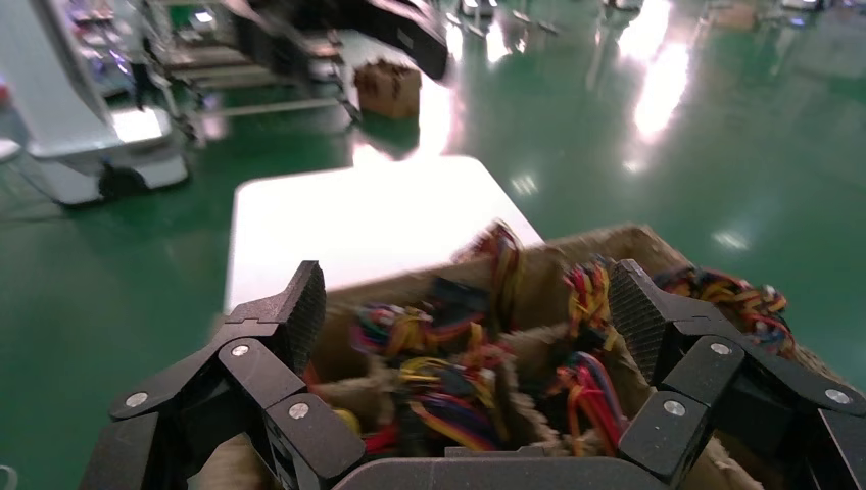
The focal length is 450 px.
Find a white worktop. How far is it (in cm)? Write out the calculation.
Position in the image: (357, 224)
Edges: (229, 245), (511, 199)
Span in the image = sqrt((511 - 229)^2 + (245 - 199)^2) = 286 px
True span: about 54.8 cm
Distance = focal length * true span / span in the image = 450 * 54.8 / 286 = 86.2 cm
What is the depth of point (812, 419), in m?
0.084
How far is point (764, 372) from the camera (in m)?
0.094
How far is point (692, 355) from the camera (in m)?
0.094
